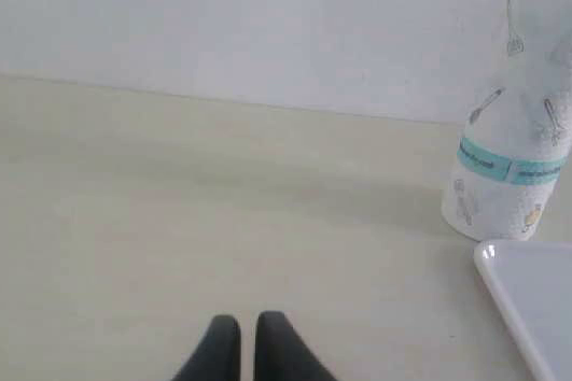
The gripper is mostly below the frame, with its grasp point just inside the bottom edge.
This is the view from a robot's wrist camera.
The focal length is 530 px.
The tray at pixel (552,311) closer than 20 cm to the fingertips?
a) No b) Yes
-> a)
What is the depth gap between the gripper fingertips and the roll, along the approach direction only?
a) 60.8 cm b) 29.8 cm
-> b)
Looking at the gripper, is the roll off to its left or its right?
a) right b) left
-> a)
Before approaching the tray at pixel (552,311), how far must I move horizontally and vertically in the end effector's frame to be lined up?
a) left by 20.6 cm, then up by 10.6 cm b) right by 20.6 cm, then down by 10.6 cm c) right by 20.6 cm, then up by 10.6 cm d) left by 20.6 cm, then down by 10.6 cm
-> b)
